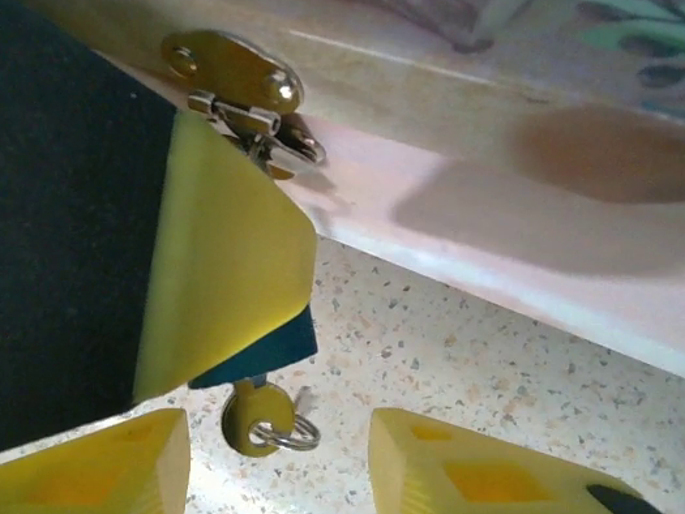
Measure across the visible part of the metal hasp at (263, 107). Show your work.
Actual span ≈ 3.3 cm
Endpoints: (175, 34), (324, 159)
Span in pixels = √((324 − 175)² + (159 − 34)²) = 194 px
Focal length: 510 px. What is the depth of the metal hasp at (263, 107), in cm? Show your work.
Distance = focal length × actual span ÷ span in pixels = 510 × 3.3 ÷ 194 = 8.7 cm
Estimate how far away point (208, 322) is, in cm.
6.5
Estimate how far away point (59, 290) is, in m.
0.056
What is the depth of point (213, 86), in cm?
8.4
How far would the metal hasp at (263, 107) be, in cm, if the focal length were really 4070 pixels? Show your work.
Distance = focal length × actual span ÷ span in pixels = 4070 × 3.3 ÷ 194 = 69.2 cm
